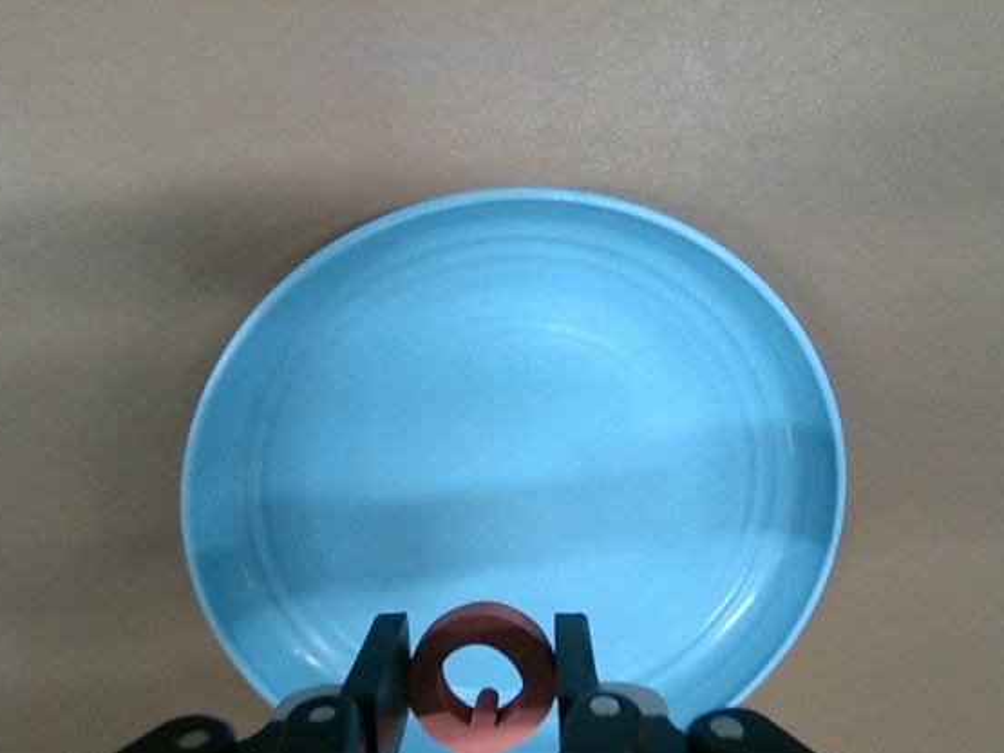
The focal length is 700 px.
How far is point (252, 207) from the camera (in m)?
0.201
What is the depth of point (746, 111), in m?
0.203
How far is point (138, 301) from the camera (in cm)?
20.6
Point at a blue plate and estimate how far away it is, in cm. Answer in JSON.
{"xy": [529, 399], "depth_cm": 21.6}
